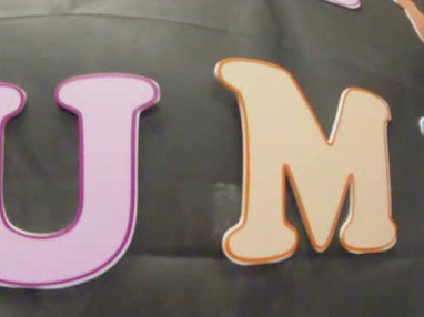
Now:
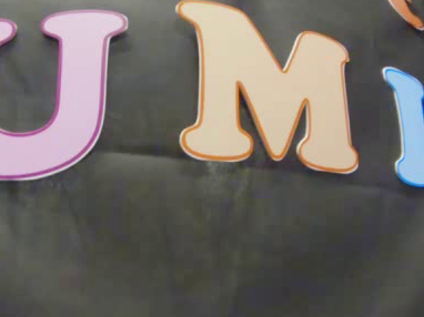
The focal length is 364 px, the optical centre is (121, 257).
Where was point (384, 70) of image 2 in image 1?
[421, 121]
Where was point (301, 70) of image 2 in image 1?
[346, 139]
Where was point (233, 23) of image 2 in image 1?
[278, 87]
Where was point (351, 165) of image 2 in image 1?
[390, 241]
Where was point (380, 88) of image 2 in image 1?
[417, 143]
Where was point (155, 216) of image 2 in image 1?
out of view
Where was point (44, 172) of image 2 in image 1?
[71, 280]
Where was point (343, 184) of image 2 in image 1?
[380, 261]
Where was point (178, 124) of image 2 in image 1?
[218, 221]
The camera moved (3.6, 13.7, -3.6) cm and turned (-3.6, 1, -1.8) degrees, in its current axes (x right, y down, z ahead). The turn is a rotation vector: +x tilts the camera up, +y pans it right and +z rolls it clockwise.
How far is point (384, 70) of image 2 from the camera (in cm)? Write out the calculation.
Match in image 1: (421, 121)
Lens distortion: too large to triangulate
Estimated depth ≈ 49.6 cm
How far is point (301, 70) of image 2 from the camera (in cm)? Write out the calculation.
Match in image 1: (346, 139)
Lens distortion: too large to triangulate
Estimated depth ≈ 46.8 cm
